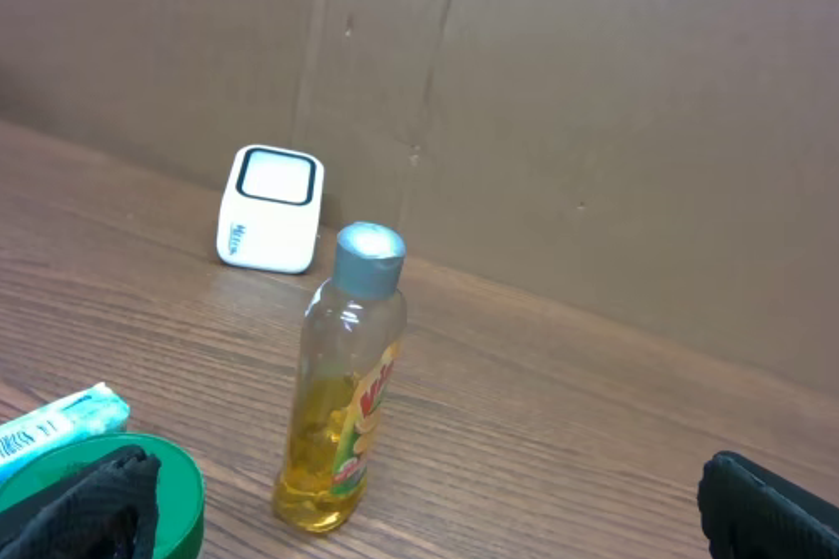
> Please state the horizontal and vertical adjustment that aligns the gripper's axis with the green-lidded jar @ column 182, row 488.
Left by 0.09 m, down by 0.08 m.
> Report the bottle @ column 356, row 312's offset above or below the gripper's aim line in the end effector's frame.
Down by 0.04 m.
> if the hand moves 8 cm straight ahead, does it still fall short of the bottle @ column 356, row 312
Yes.
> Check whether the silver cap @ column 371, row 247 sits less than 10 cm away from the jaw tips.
No.
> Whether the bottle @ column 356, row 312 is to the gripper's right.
No.
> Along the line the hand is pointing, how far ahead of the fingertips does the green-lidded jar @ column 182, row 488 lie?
About 0.07 m.
